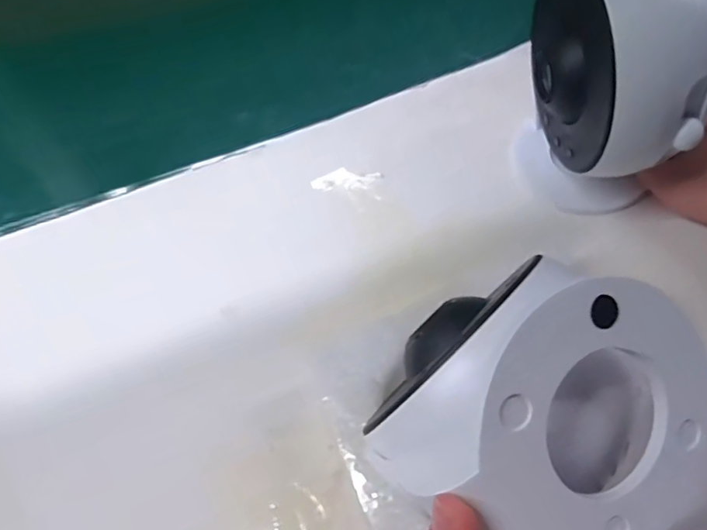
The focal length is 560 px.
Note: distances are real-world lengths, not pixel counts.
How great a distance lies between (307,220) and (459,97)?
0.139m

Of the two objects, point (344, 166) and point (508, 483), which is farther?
point (344, 166)

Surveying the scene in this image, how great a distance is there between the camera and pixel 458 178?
0.374 meters

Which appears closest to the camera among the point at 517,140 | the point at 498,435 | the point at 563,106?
the point at 498,435

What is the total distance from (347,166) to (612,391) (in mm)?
252

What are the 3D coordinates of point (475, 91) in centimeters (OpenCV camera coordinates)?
(8.8, -11.9, 40.2)

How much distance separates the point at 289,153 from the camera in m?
0.405

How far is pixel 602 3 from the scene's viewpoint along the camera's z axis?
259 millimetres

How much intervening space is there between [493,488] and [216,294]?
0.767 ft

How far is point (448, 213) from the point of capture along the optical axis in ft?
1.190

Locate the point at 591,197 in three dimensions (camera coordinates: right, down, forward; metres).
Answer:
(0.153, -0.043, 0.345)

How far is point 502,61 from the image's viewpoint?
16.09 inches

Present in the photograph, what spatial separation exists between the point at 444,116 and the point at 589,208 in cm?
11.9

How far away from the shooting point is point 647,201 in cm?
33.8

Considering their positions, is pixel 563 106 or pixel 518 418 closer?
pixel 518 418

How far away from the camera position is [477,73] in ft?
1.349

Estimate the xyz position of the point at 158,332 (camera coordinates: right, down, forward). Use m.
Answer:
(-0.105, 0.041, 0.341)

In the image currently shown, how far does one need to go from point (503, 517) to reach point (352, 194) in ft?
0.841

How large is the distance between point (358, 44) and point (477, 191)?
0.552ft

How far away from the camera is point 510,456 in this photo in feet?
0.500

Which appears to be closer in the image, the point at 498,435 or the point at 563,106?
the point at 498,435

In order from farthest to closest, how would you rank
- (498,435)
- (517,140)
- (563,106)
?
(517,140) > (563,106) > (498,435)

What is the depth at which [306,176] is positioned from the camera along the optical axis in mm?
391
